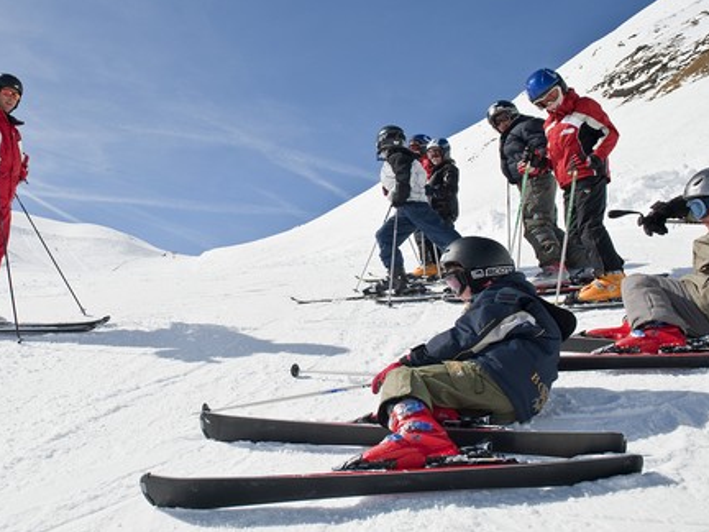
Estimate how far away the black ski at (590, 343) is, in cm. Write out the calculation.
Edges: (563, 343), (612, 343)
Actual size ≈ 37.3 cm
Size in the image = 612 - 563 = 49 px
Focal length ≈ 630 px
Distance from the camera = focal length × actual size / size in the image = 630 × 37.3 / 49 = 479.6 cm
